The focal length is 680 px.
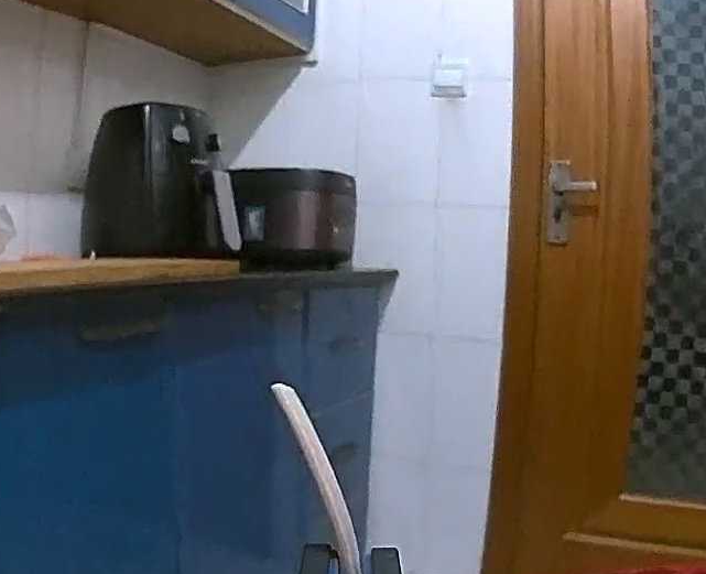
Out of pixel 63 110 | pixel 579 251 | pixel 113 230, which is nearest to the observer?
pixel 113 230

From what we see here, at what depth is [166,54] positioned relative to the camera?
1.539 metres

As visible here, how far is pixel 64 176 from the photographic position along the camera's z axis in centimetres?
127.7

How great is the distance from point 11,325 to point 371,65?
1168mm

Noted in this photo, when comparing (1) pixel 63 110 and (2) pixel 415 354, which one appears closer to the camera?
(1) pixel 63 110

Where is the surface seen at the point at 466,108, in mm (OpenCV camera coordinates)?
(251, -405, 1482)

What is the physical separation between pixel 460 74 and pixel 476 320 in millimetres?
558

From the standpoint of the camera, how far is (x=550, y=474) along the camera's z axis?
1.426m

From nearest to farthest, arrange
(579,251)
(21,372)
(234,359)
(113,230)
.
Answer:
(21,372) → (234,359) → (113,230) → (579,251)

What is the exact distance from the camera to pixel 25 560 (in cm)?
60.9

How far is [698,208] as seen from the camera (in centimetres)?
130.7

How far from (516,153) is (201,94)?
803mm

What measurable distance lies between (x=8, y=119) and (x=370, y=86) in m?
0.814

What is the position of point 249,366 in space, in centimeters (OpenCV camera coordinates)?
(-15.9, 12.0, 103.1)

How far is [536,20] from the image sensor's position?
1.413m

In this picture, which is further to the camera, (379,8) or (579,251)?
(379,8)

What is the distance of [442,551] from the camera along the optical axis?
1529 mm

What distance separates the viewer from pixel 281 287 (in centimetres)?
108.5

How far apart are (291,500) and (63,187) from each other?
763mm

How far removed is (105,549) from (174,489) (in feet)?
0.491

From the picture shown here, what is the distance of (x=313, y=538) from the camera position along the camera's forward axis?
1.283m

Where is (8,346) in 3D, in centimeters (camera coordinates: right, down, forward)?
(-33.3, 4.8, 59.7)

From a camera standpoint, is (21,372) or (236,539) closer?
(21,372)
